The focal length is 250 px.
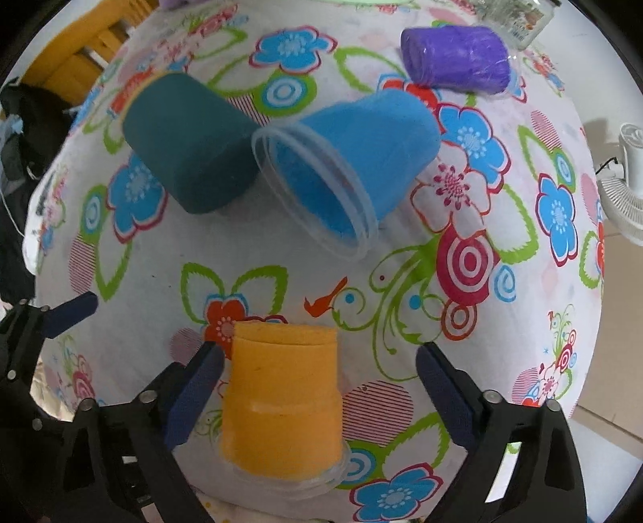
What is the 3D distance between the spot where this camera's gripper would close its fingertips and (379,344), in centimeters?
4.2

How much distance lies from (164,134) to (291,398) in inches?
6.05

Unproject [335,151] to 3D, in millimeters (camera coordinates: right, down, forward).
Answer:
(5, -41, 75)

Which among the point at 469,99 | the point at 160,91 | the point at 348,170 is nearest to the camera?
the point at 348,170

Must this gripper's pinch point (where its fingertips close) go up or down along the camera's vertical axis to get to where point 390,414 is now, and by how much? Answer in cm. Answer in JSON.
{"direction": "down", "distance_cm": 6.1}

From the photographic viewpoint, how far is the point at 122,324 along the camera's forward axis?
0.511 ft

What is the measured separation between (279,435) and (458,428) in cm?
7.9

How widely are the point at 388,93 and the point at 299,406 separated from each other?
162mm

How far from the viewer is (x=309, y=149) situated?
7.7cm

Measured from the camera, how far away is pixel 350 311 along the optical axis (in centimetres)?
15.0

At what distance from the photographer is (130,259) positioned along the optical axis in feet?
0.510

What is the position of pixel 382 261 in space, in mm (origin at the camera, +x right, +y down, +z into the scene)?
(39, -9, 149)

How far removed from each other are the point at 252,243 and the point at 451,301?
0.444 ft

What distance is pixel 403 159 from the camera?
98 mm

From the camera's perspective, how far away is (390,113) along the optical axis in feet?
0.308

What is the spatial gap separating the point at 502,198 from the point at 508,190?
1.2 cm

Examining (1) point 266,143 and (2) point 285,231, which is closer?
(1) point 266,143

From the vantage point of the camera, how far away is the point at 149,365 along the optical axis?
155mm

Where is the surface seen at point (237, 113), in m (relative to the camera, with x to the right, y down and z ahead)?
(-0.044, -0.088, 0.108)

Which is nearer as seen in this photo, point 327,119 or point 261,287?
point 327,119

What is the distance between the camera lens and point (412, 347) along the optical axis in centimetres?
14.9

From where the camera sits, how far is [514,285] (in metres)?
0.146

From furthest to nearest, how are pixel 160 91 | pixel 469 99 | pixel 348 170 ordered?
pixel 469 99 → pixel 160 91 → pixel 348 170

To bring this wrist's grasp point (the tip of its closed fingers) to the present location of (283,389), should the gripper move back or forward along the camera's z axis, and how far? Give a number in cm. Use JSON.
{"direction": "back", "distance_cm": 2.4}

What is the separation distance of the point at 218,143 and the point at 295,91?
9.5 centimetres

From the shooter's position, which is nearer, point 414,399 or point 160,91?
point 160,91

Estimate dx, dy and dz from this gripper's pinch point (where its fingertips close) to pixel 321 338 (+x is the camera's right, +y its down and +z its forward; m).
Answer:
(0.000, -0.006, -0.013)
